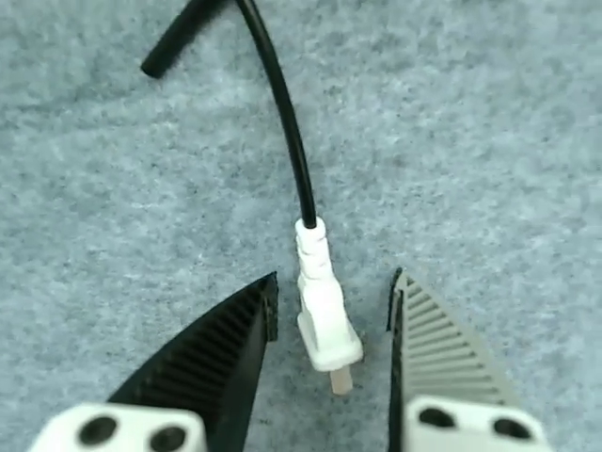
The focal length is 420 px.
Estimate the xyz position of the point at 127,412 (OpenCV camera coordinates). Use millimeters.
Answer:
(-30, 32, 74)

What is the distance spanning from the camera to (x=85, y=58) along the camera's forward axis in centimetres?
9.7

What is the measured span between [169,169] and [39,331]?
7.2cm

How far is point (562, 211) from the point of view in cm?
11.7

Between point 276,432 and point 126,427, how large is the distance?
98 millimetres

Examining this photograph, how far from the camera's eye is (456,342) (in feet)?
0.312

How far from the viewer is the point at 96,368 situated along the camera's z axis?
14.1 centimetres

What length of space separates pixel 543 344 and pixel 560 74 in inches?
3.37

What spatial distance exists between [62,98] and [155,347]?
7.9 cm

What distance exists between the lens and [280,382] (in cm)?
14.5

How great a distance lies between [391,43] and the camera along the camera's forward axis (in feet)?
0.316

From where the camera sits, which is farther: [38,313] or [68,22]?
[38,313]

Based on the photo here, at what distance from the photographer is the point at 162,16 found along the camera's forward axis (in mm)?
94

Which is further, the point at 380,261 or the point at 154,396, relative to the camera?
the point at 380,261

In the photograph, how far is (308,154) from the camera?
0.108 meters

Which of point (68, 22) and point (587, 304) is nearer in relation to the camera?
point (68, 22)

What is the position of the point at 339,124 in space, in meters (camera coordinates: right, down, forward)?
(0.010, -0.025, 0.105)
